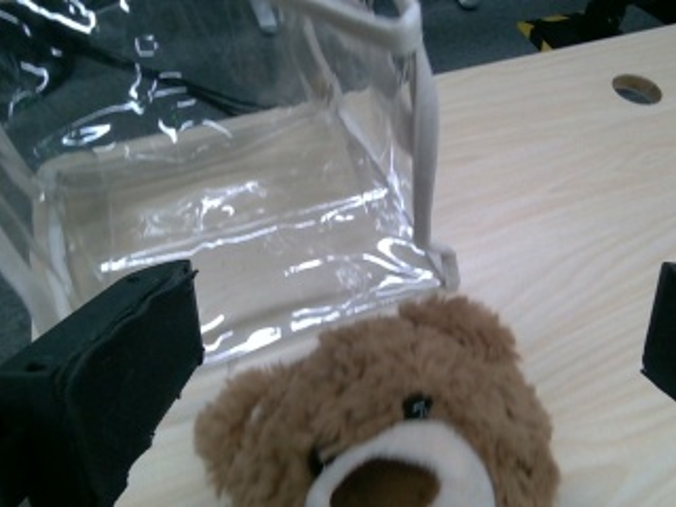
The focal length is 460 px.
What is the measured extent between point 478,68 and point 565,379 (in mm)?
325

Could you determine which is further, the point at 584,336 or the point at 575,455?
the point at 584,336

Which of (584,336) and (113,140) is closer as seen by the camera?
(584,336)

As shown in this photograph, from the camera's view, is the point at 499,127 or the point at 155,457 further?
the point at 499,127

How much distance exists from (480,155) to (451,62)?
129.3 centimetres

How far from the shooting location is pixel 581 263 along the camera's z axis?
32.2 centimetres

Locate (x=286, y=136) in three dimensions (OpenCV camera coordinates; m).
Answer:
(-0.044, -0.101, 0.403)

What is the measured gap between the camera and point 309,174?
37.6cm

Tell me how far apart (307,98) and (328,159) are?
0.261ft

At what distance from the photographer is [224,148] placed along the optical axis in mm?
394

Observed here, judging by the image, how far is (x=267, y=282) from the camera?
0.319 m

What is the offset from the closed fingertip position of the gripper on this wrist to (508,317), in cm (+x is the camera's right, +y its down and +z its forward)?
(9.5, 3.6, 18.7)

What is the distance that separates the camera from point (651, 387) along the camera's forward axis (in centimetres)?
26.9

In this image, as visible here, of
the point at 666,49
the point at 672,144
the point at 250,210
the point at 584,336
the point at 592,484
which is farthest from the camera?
the point at 666,49

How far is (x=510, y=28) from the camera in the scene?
1642 millimetres

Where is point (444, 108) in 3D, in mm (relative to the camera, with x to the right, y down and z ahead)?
(101, -136, 422)

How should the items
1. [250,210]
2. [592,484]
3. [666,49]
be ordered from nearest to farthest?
1. [592,484]
2. [250,210]
3. [666,49]

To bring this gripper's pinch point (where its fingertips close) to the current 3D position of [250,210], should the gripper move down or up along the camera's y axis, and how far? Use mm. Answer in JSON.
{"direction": "up", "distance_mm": 40}

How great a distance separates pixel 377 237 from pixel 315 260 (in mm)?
49

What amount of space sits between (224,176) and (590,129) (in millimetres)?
329

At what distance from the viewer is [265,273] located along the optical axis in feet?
1.059

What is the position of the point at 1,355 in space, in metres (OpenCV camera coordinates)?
(-0.681, 0.209, 0.993)

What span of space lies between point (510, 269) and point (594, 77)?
27.2 centimetres

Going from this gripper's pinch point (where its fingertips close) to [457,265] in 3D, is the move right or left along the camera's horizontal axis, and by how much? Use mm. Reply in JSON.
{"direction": "right", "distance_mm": 66}

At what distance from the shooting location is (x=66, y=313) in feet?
1.014

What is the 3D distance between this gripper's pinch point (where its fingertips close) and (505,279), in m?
0.227

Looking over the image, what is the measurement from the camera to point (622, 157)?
383 mm
